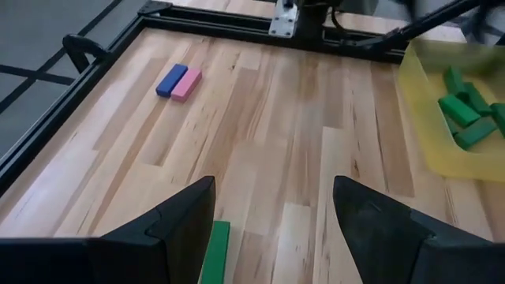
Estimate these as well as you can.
> Which direction, left or right, aligns the end effector with the green block at (215, 261)?
left
> What vertical jog, in the tool frame, puts the fingertips in line with the green block at (215, 261)? No need to be exact.
down 16 centimetres
> How far ahead along the tool axis is the green block at (215, 261) from the TCP? No need to be exact.
12 centimetres
> Need to align with the blue block at (170, 80): what's my horizontal and vertical correction? No need to be exact.
left 16 centimetres, up 1 centimetre
> Which way and how far, horizontally and vertically, to line the fingers up with the pink block at (190, 80)? No need to be exact.
left 12 centimetres, up 1 centimetre
> How much more forward travel do the fingers need to be level with the blue block at (170, 80)? No need to be exact.
36 centimetres
